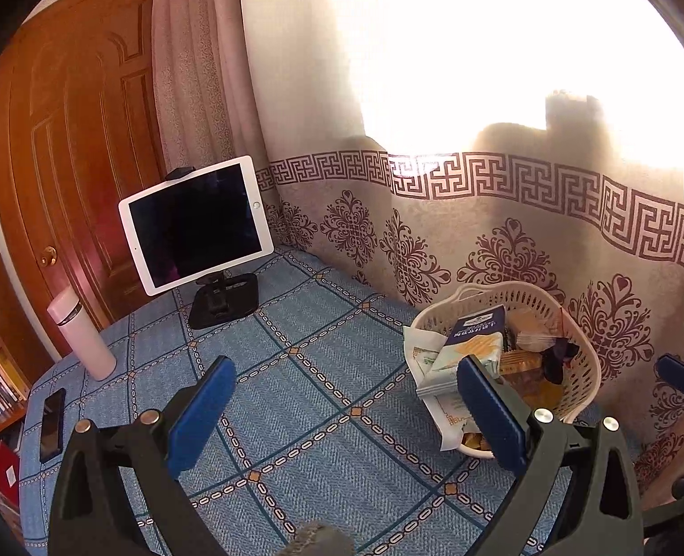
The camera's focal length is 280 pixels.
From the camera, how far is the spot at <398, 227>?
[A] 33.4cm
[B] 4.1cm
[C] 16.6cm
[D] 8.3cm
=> A
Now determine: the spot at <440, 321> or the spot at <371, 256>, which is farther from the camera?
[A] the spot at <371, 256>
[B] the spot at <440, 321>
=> A
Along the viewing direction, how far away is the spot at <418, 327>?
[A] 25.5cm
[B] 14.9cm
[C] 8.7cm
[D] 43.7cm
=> A
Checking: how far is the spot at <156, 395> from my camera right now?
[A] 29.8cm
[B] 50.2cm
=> A
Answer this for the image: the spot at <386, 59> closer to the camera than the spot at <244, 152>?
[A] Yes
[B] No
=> A
